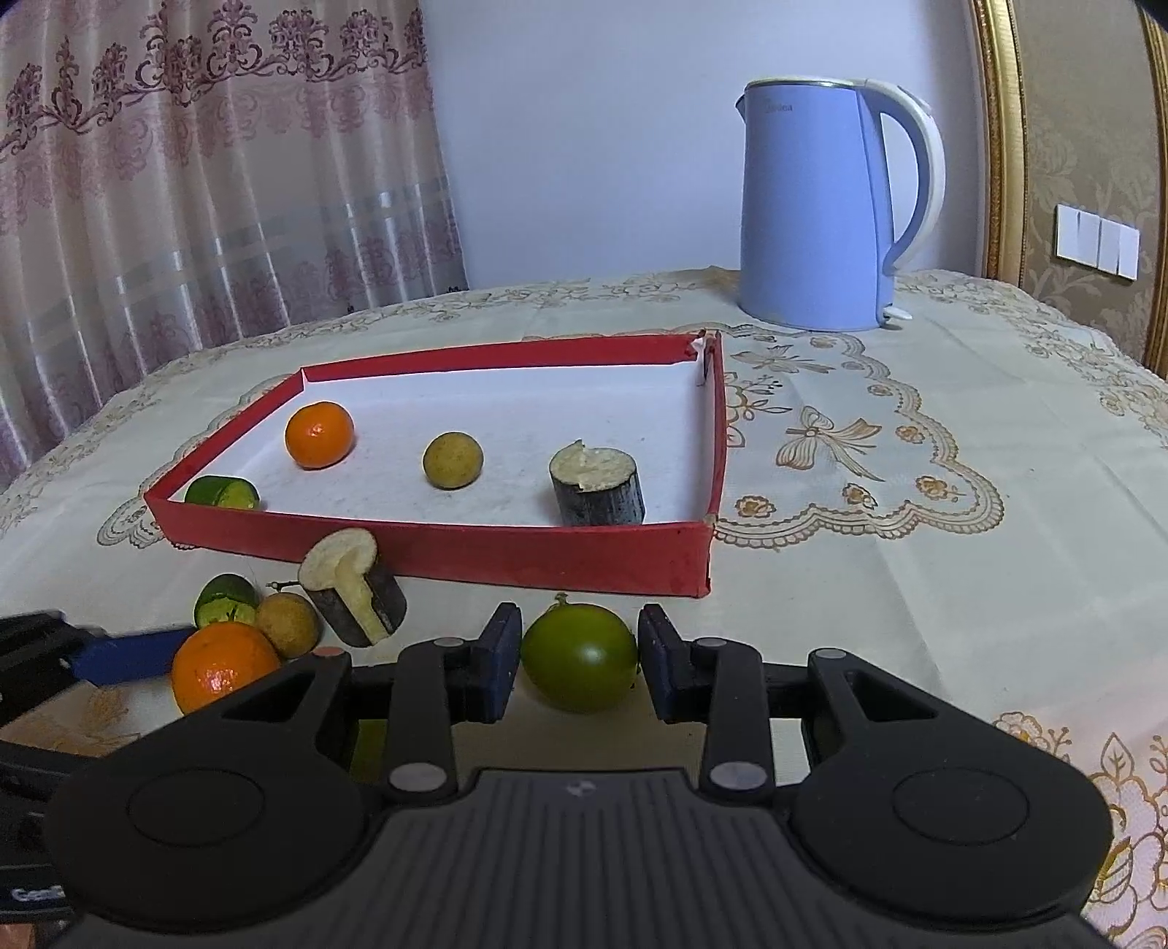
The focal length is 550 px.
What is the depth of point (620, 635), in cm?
13.6
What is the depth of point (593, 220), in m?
1.135
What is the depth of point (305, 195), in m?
0.954
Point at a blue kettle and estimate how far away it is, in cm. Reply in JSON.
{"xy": [825, 204], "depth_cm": 38.3}
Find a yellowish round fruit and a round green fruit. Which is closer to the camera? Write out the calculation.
Yellowish round fruit: pixel (453, 459), depth ≈ 26.7 cm
Round green fruit: pixel (579, 657), depth ≈ 13.1 cm
Comparison: 13.1 < 26.7
Answer: round green fruit
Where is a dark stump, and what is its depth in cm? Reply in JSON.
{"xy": [599, 485], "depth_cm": 21.2}
